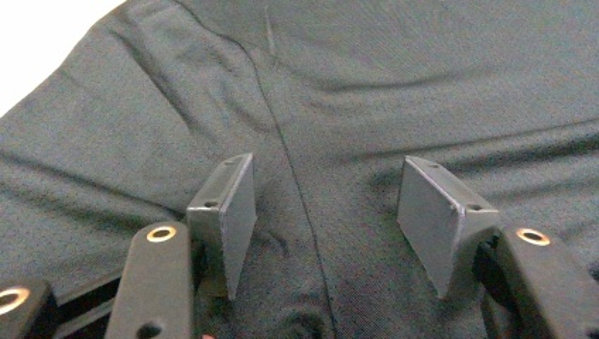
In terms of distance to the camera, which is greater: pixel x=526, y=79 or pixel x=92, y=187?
pixel x=526, y=79
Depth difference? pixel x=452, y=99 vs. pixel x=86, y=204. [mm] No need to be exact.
22
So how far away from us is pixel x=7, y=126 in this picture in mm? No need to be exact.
126
